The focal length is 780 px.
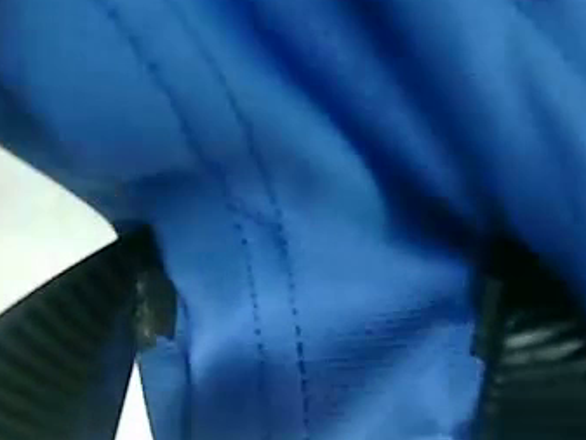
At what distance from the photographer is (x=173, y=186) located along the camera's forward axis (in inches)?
4.39

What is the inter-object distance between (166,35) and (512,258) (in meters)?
0.058

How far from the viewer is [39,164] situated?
110 millimetres

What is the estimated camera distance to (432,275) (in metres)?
0.121

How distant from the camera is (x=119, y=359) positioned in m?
0.109

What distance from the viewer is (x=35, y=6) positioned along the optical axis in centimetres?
9.6

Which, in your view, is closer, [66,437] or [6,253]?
[66,437]

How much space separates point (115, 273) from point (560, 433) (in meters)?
0.060

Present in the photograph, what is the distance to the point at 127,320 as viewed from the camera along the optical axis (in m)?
0.112

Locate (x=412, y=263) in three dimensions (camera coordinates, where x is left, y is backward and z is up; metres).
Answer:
(-0.018, -0.120, -0.006)

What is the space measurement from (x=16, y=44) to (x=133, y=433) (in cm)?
7.7

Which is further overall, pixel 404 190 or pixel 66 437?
pixel 404 190

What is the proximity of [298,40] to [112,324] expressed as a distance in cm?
4.5

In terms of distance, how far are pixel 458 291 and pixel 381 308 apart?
12 mm

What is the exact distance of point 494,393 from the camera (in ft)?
0.309

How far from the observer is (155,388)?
13.0 cm

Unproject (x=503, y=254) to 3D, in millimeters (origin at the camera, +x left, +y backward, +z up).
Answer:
(-30, -117, -5)

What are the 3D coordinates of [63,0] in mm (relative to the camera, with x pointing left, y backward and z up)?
(29, -96, 28)

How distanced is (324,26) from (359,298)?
0.042m

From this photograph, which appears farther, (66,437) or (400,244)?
(400,244)

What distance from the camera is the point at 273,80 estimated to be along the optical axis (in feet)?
0.341
